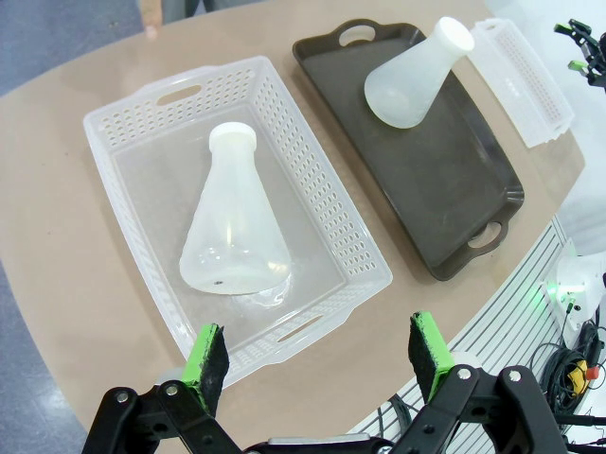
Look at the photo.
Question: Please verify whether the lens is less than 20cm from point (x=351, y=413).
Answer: No.

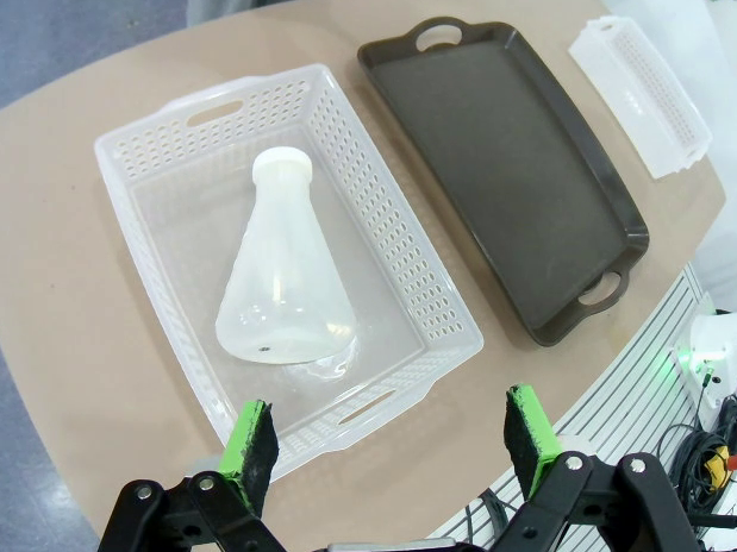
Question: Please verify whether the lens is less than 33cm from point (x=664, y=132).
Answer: No.

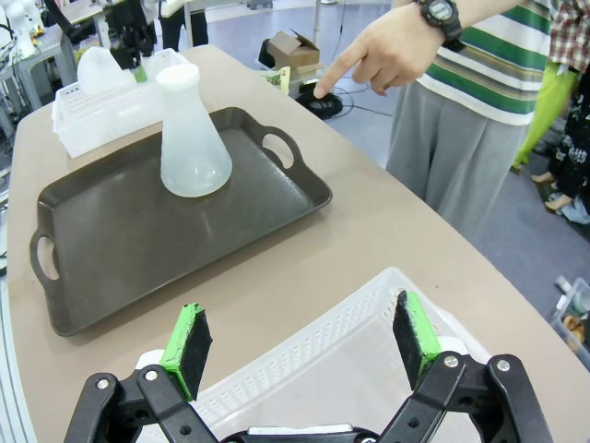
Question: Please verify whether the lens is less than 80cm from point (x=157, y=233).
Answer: Yes.

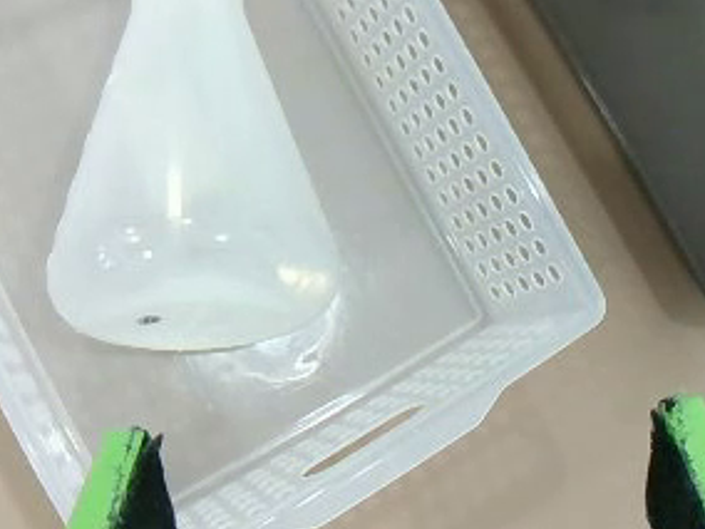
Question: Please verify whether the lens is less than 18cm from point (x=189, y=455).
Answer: No.

